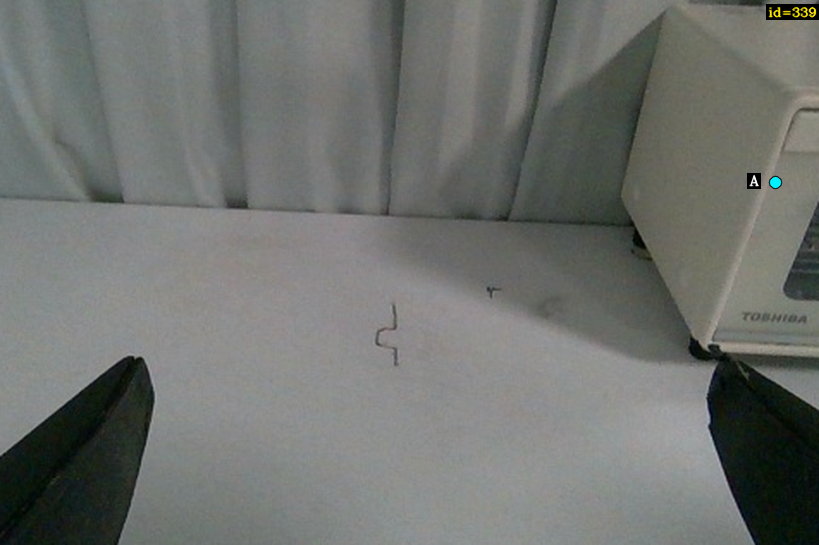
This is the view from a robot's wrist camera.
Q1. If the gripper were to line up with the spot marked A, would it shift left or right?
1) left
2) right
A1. 2) right

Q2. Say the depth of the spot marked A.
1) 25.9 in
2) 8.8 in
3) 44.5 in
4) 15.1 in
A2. 4) 15.1 in

